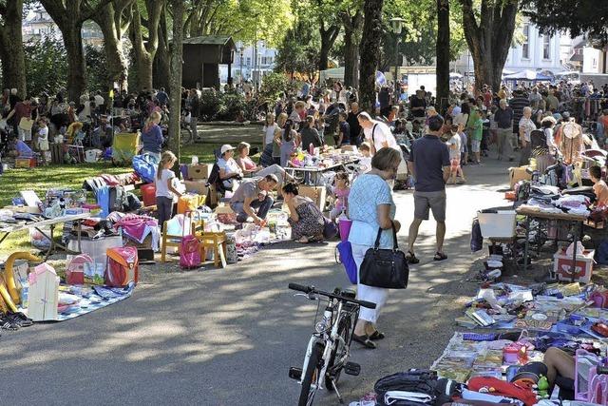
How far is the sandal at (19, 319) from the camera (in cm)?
993.0
